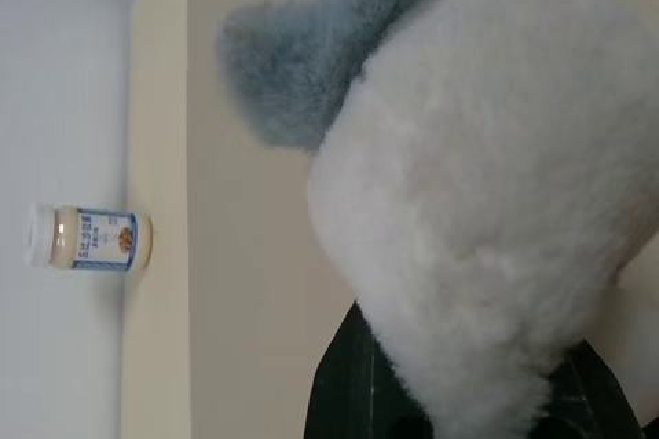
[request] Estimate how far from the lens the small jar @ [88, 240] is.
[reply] 0.495 meters
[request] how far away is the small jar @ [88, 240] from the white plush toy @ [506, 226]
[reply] 0.529 meters
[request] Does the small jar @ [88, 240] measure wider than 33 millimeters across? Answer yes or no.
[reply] yes
